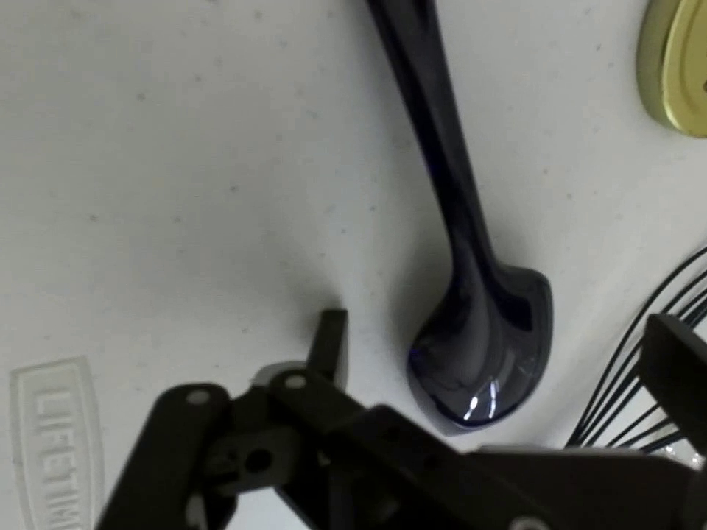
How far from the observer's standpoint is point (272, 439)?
11.4cm

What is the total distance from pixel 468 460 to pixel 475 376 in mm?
91

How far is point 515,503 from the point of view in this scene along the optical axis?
0.232 ft

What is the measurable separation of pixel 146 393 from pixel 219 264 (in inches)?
1.65

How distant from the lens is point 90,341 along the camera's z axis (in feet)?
0.442

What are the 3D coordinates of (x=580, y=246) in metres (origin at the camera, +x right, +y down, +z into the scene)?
(0.079, -0.006, 0.182)

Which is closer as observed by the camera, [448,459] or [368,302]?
[448,459]

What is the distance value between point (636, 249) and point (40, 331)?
0.622 feet

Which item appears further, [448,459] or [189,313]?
[189,313]

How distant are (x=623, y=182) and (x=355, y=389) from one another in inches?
4.43

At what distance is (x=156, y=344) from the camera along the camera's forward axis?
0.142 metres

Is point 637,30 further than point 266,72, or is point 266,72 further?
point 637,30

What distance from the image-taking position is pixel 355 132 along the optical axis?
132 millimetres

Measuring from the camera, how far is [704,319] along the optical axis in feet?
0.782

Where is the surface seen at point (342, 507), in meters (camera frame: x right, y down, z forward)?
(-0.002, 0.044, 0.098)

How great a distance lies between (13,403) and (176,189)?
0.215 feet

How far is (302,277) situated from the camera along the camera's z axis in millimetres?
148

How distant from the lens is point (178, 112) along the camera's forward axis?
0.382 feet

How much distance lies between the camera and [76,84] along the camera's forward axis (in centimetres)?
10.8

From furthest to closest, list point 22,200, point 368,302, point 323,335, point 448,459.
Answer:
point 368,302
point 323,335
point 22,200
point 448,459

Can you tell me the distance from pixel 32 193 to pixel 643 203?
0.592 feet

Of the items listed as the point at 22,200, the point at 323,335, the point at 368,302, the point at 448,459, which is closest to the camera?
the point at 448,459

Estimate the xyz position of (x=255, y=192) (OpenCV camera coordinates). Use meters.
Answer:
(-0.023, -0.017, 0.131)
